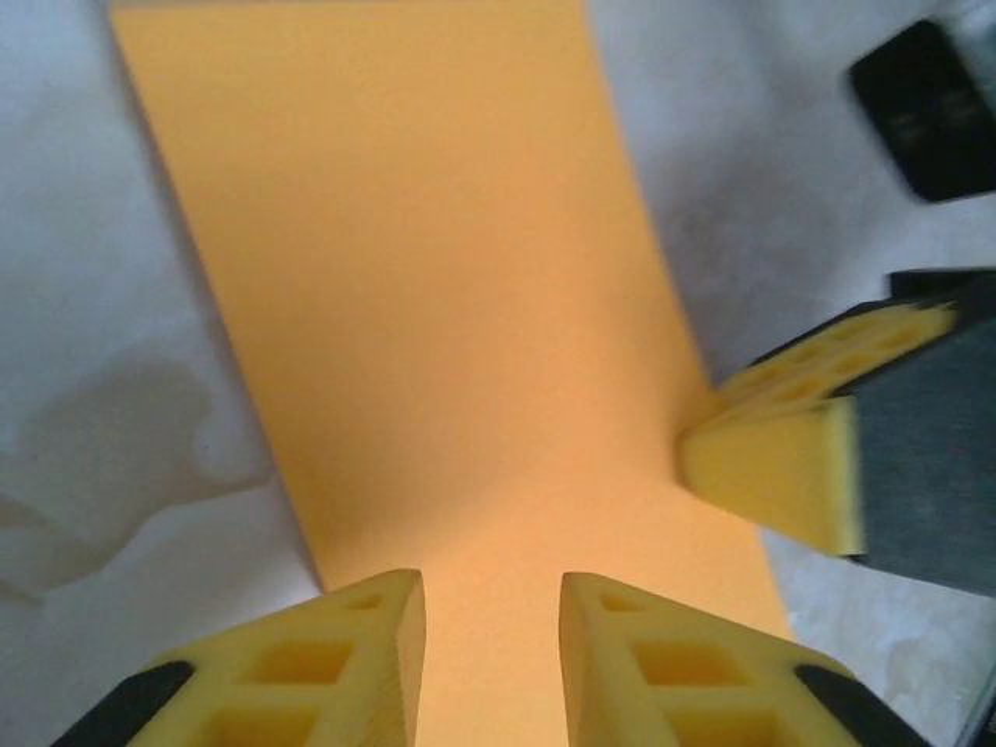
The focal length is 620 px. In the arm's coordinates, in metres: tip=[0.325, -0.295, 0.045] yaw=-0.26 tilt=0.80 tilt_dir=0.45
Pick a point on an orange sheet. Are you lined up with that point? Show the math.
Orange sheet: pixel (402, 175)
Spot straight below the gripper: (392, 558)
Error right in the picture ≈ 0.000 m
Error up in the picture ≈ 0.075 m
Picture right, in the arm's axes = (cos(yaw), sin(yaw)) = (cos(-0.26), sin(-0.26)) = (0.966, -0.257)
Picture up, in the arm's axes = (-sin(yaw), cos(yaw)) = (0.257, 0.966)
Move = error right · picture right + error up · picture up = 0.000 · (0.966, -0.257) + 0.075 · (0.257, 0.966) = (0.019, 0.072) m
Target = tip + move = (0.325, -0.295) + (0.019, 0.072) = (0.344, -0.223) m
Length of the move = √(0.019² + 0.072²) = 0.074 m
Lined up (within 0.02 m)? 0.074 ≥ 0.02, so no
